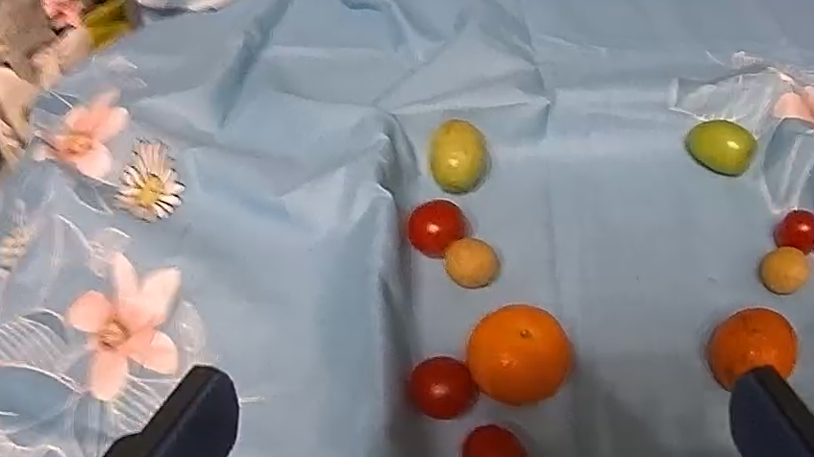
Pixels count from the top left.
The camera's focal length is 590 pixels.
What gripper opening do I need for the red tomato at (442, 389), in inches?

About 1.1in.

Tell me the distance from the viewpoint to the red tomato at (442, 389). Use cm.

About 24.5cm.

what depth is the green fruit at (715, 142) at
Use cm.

About 35.8cm.

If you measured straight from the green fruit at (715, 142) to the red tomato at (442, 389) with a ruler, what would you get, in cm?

About 23.3cm.

